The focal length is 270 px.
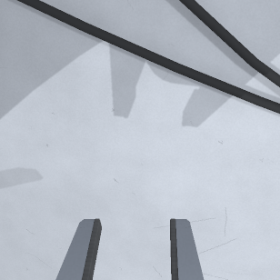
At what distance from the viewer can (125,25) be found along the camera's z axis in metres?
0.12

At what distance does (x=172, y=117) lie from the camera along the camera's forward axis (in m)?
0.14

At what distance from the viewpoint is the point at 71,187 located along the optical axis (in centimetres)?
16.3

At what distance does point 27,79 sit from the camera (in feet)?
0.47

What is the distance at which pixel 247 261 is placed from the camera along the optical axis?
0.516 ft

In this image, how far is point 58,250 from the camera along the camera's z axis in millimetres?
184
